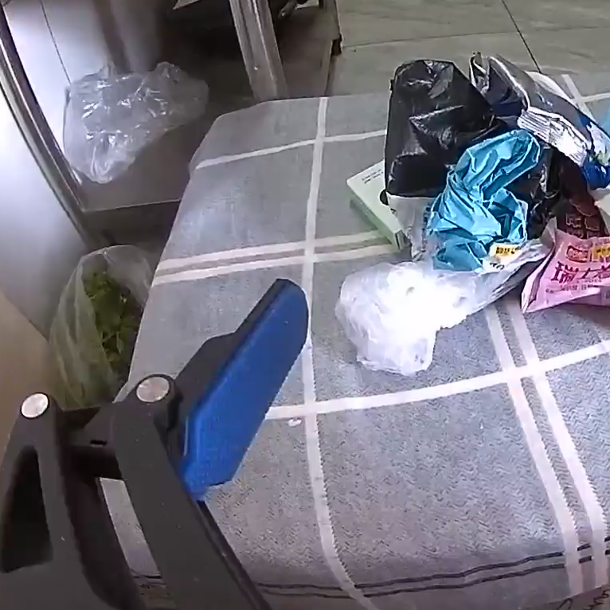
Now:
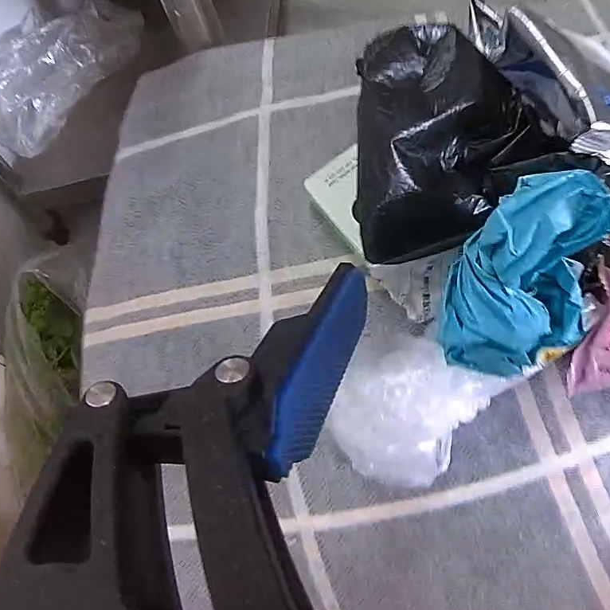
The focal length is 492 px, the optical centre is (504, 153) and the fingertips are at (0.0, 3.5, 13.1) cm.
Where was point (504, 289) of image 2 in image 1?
[468, 195]
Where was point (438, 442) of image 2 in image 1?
[422, 341]
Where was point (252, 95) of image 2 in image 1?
[309, 131]
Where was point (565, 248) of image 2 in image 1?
[508, 174]
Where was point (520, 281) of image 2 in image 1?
[479, 191]
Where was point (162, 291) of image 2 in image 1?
[226, 249]
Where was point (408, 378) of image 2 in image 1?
[405, 279]
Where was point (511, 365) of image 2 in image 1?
[474, 257]
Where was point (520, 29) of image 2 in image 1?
[495, 69]
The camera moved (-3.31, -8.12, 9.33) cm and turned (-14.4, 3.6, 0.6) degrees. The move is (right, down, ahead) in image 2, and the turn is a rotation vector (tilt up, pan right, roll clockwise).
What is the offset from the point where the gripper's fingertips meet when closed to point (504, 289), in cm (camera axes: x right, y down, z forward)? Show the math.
Same point in image 1: (468, 195)
Lens distortion: small
Corrected for the turn = (468, 195) rotated by (14.4, -3.6, -0.6) degrees = (436, 71)
Parallax in y = 71 - 289 = -218 px
Pixels from centre = 71 - 153 = -82 px
Depth = (focal length × move down - pixels from centre × move ahead) / parallax = (492 × (-8.12) - (-82) × 9.33) / (-218) = (-3995.04 - (-765.06)) / (-218) = -3229.98 / (-218) = 14.8 cm
Right of the camera = (x - centre x) × depth / focal length = (504 - 504) × 14.8 / 492 = 0.0 cm
Down from the camera = (y - centre y) × depth / focal length = (289 - 153) × 14.8 / 492 = 4.1 cm
Offset = (right, down, depth) - fingertips = (0.0, 4.1, 14.8) - (0.0, 3.5, 13.1) = (0.0, 0.6, 1.7) cm
Would closing now pinch that exact spot? no
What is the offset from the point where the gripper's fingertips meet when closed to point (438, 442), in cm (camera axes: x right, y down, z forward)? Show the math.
Same point in image 1: (422, 341)
Lens distortion: too large to triangulate
Depth by eye ≈ 17.1 cm
Right of the camera ≈ -2.7 cm
Down from the camera ≈ 11.6 cm
Offset = (right, down, depth) - fingertips = (-2.7, 11.6, 17.1) - (0.0, 3.5, 13.1) = (-2.7, 8.1, 4.0) cm
Would closing now pinch that exact spot? no
